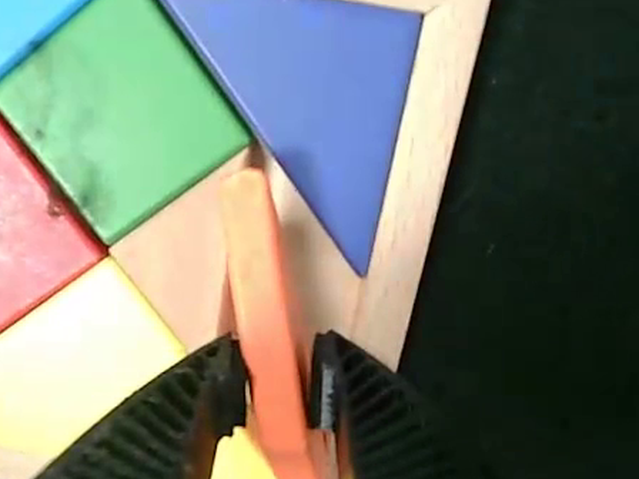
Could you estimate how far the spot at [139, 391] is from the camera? 4.2 inches.
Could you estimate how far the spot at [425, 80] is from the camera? 4.8 inches.
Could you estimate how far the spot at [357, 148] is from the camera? 4.9 inches.
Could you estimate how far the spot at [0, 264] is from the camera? 5.2 inches.
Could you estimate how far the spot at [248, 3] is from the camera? 4.7 inches.
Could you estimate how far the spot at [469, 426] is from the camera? 5.6 inches.
